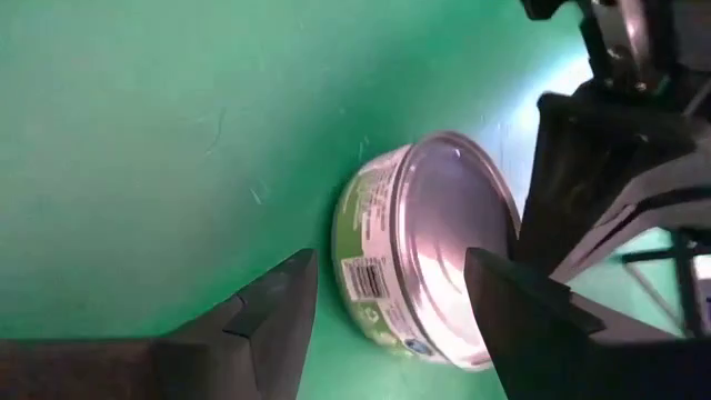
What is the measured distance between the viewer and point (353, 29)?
171mm

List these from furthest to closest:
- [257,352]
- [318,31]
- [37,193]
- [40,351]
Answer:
[318,31]
[37,193]
[257,352]
[40,351]

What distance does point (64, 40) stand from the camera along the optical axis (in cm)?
9.5

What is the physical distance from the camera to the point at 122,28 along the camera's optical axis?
0.105 metres

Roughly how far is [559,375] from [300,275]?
5.6 cm

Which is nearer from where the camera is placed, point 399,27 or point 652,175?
point 652,175

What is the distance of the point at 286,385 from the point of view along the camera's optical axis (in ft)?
0.253

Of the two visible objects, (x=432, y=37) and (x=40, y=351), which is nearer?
(x=40, y=351)

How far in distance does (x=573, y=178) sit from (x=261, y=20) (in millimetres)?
133

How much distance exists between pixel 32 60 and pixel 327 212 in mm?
92

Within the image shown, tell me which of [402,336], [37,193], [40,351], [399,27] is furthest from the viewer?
[399,27]

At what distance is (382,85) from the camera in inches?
6.89

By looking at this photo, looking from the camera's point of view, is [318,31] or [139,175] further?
[318,31]

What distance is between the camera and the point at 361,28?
0.175 m

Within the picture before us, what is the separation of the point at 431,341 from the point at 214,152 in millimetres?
88

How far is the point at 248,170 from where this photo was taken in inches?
4.70

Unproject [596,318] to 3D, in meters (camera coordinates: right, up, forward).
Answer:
(0.041, -0.021, 0.063)

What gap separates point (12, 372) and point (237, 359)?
0.082 feet

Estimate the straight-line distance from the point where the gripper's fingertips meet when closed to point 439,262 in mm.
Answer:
15

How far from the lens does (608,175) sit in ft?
0.417

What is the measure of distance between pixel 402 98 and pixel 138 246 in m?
0.134

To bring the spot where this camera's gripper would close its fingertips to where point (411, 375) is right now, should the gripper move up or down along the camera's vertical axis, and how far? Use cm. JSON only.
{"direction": "down", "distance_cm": 5.1}

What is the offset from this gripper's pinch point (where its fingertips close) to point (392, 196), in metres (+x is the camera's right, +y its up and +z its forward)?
(-0.002, 0.020, 0.004)

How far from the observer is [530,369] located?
0.240 ft

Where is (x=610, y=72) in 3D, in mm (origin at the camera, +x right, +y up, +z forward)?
(90, 47, 131)

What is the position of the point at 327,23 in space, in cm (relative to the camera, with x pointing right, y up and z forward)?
(-1.7, 8.0, 16.0)

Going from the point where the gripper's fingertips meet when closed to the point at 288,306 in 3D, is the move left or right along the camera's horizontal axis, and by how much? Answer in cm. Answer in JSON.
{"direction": "left", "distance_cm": 2.7}
